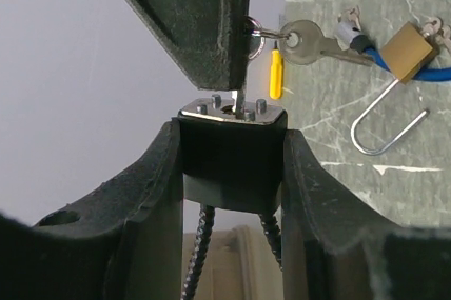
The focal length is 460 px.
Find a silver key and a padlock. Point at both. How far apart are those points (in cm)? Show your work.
Silver key: pixel (304, 43), depth ≈ 14.7 cm
Padlock: pixel (406, 53), depth ≈ 45.5 cm
Offset in the image plane ≈ 13.2 cm
Depth offset = 45.5 - 14.7 = 30.8 cm
Distance = √(offset in the image plane² + depth offset²) = √(13.2² + 30.8²) = 33.5 cm
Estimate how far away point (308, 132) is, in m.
0.66
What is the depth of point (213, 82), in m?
0.14
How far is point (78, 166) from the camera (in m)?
0.64
